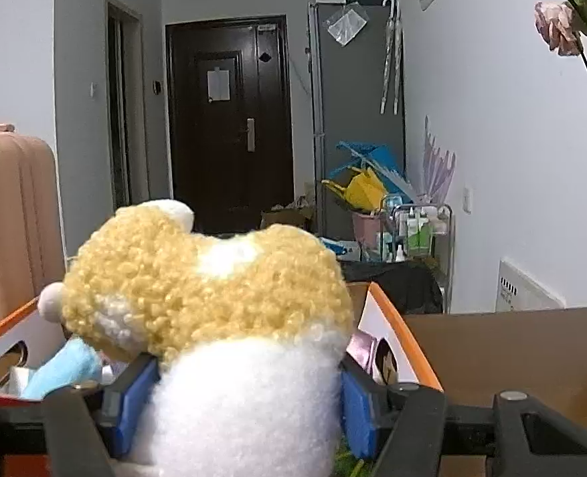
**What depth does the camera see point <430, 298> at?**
Maybe 114.6 centimeters.

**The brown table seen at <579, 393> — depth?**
Somewhere near 36.7 centimeters.

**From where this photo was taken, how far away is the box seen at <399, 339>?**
It's about 35.2 centimeters away.

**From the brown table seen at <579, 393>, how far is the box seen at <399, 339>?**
Best guess: 18.5 centimeters.

